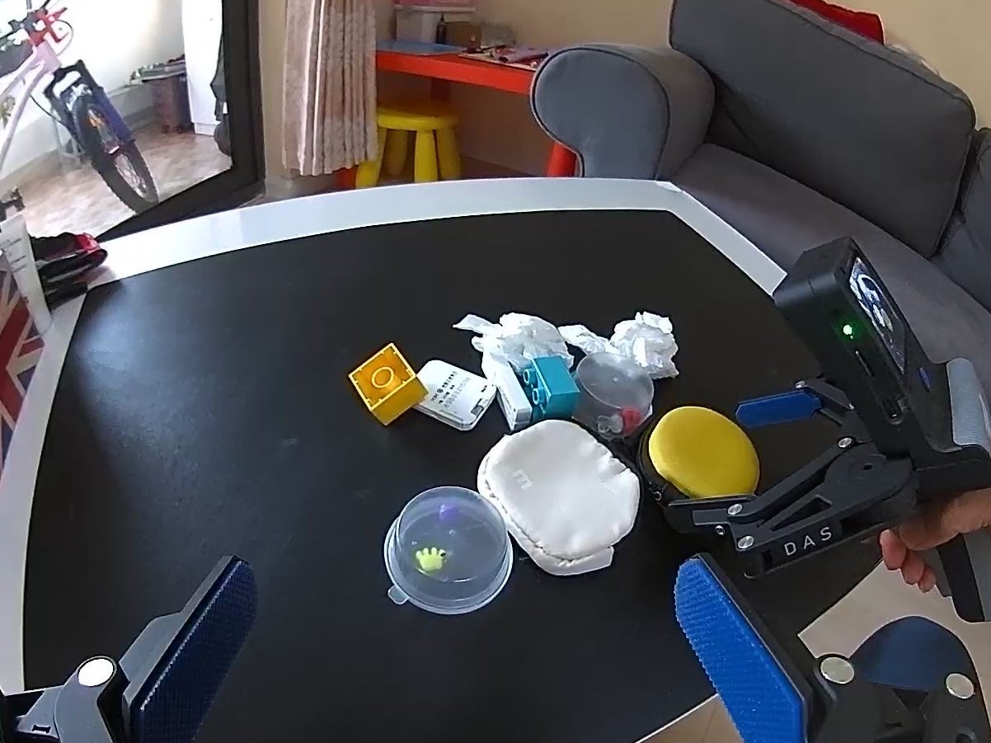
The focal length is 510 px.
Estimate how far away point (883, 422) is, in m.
0.145
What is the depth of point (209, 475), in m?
0.253
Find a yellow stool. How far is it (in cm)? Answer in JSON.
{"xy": [431, 122], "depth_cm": 126.6}
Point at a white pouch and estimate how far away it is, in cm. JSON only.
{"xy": [560, 491], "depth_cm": 25.0}
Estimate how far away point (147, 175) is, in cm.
133.9
